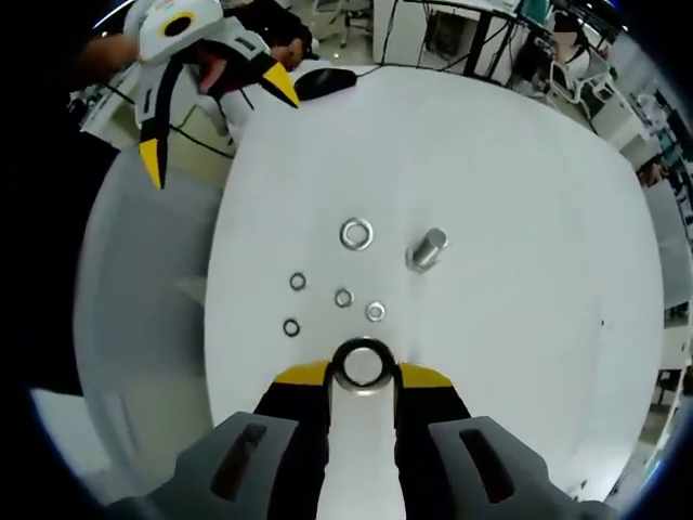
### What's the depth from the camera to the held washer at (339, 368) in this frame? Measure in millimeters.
Around 123 mm.

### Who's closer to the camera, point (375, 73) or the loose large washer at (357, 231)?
The loose large washer at (357, 231) is the nearer one.

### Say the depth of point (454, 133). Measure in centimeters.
26.6 cm from the camera.

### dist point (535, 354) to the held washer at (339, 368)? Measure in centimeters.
24.5 cm or so.

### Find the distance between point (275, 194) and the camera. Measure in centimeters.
The depth is 25.7 cm.

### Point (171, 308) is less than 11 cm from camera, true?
no

